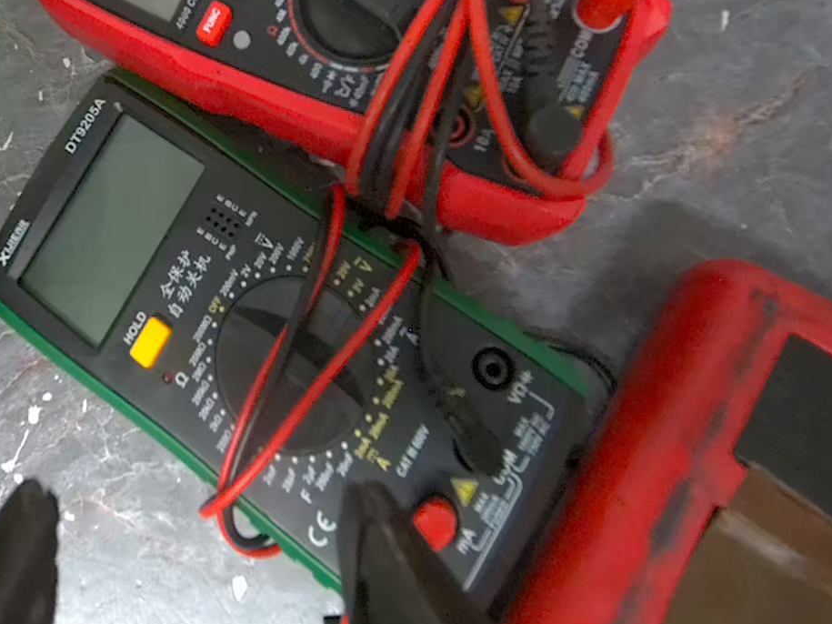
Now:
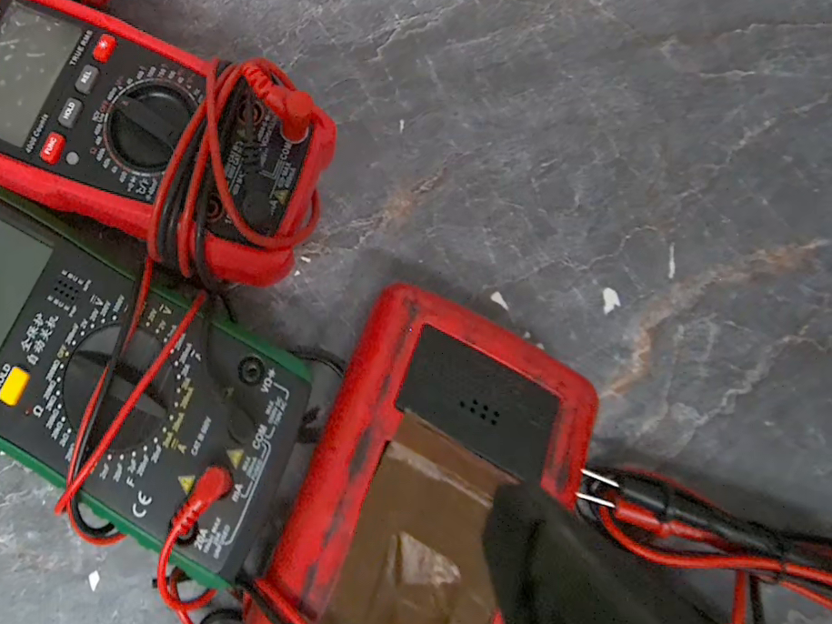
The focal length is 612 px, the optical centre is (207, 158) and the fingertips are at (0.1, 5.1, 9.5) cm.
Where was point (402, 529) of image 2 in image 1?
out of view
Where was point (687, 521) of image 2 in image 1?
out of view
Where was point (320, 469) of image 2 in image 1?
[586, 523]
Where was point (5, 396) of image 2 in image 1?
[139, 353]
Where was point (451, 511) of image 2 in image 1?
out of view
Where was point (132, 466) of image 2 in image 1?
[309, 475]
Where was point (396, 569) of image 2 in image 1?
out of view
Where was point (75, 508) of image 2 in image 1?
[228, 513]
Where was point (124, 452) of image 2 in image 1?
[298, 454]
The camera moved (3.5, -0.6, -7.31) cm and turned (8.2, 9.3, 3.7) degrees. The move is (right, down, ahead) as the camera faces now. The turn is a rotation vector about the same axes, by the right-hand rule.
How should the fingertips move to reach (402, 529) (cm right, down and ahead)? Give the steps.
Match in image 1: out of view, so can't triangulate
Depth ≈ 21.2 cm
Right of the camera ≈ 6.8 cm
Down from the camera ≈ 12.0 cm
Offset = (right, down, depth) − fingertips = (6.8, 12.0, 21.2) − (0.1, 5.1, 9.5) = (6.7, 6.9, 11.7) cm
Between the fingers? no
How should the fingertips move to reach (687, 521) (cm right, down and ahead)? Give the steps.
Match in image 1: out of view, so can't triangulate
Depth ≈ 22.3 cm
Right of the camera ≈ 17.6 cm
Down from the camera ≈ 12.4 cm
Offset = (right, down, depth) − fingertips = (17.6, 12.4, 22.3) − (0.1, 5.1, 9.5) = (17.5, 7.3, 12.8) cm
Between the fingers? no
